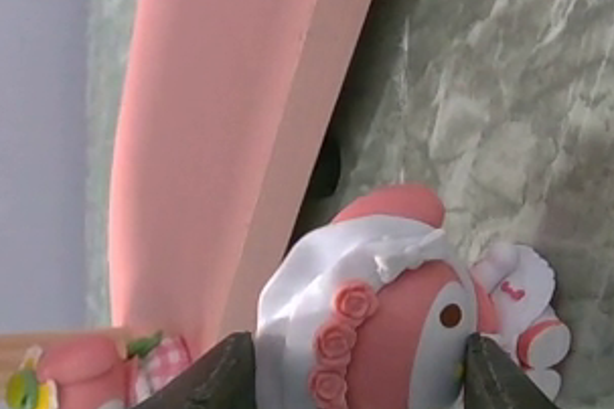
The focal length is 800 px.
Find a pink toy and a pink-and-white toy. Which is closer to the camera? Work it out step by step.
Pink toy: at (82, 381), depth ~ 26.8 cm
Pink-and-white toy: at (369, 312), depth ~ 13.7 cm
Compare the depths: 13.7 < 26.8
Closer: pink-and-white toy
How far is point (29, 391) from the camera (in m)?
0.27
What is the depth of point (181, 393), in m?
0.11
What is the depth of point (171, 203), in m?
0.32
